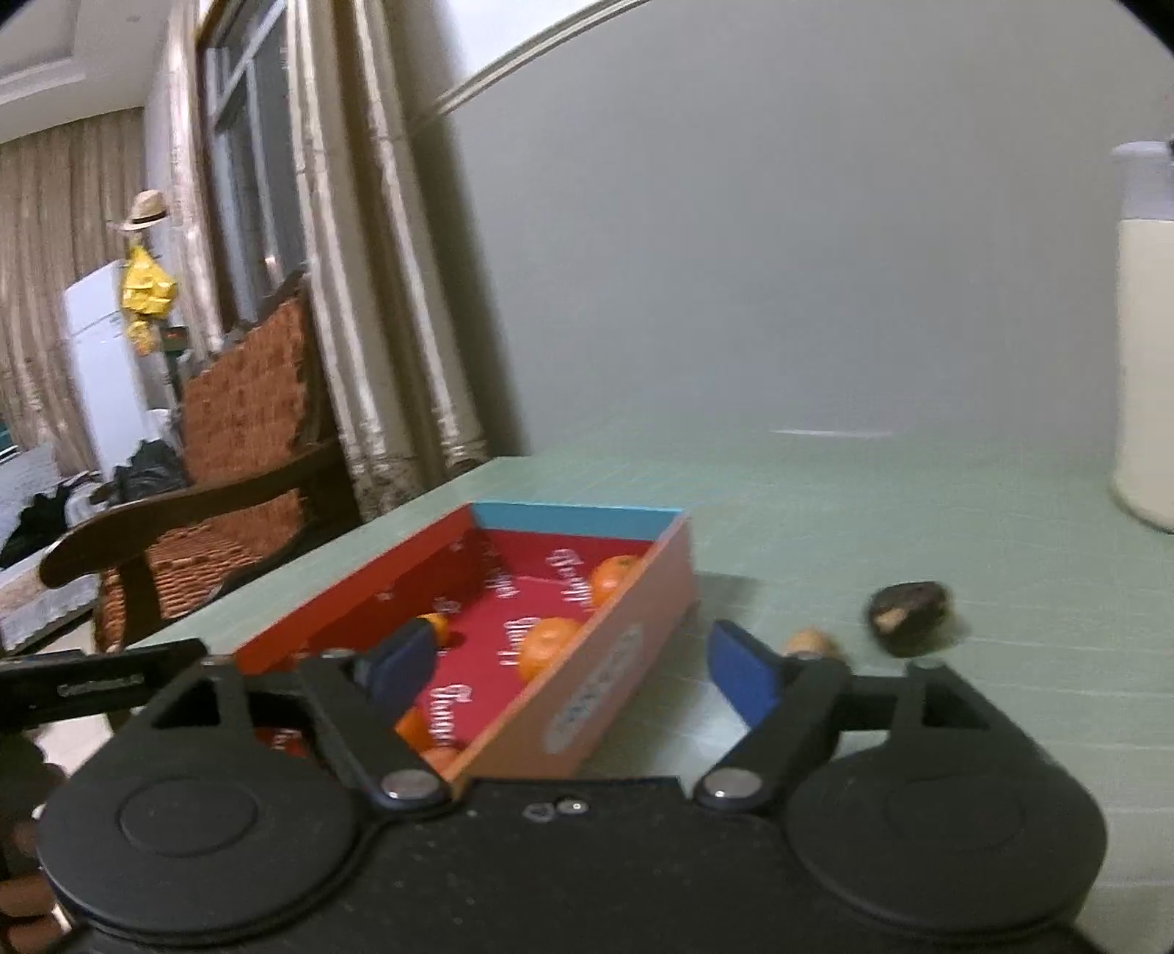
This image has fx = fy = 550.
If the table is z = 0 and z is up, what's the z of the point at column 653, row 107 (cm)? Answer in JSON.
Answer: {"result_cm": 39}
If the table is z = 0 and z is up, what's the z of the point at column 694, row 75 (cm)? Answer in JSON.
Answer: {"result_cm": 41}
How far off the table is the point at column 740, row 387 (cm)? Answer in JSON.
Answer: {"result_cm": 7}
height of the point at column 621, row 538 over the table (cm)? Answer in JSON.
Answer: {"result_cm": 4}
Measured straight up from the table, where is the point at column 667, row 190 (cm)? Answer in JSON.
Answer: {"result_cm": 29}
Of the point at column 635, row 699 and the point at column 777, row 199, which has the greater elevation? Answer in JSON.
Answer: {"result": "point at column 777, row 199"}
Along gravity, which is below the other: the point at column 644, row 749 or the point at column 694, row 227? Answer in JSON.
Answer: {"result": "point at column 644, row 749"}
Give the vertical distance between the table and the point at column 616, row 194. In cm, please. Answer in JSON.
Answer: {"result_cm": 30}
